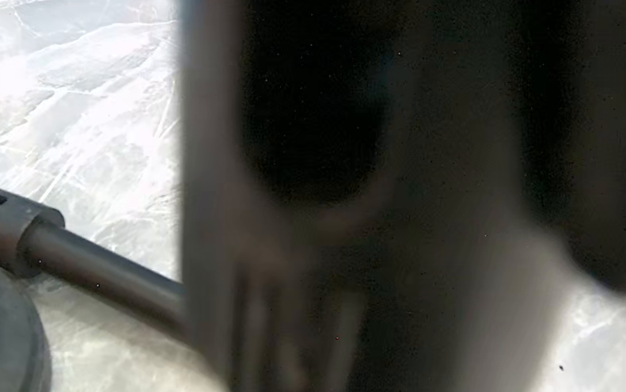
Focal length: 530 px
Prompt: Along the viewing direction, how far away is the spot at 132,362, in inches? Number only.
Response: 7.2

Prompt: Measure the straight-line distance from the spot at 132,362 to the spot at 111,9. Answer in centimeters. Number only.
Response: 30.8

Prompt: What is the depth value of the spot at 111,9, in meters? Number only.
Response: 0.405

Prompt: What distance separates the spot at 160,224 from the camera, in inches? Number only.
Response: 9.2

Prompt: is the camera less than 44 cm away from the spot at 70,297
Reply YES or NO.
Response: YES

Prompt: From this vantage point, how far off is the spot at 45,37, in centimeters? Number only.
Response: 35.9

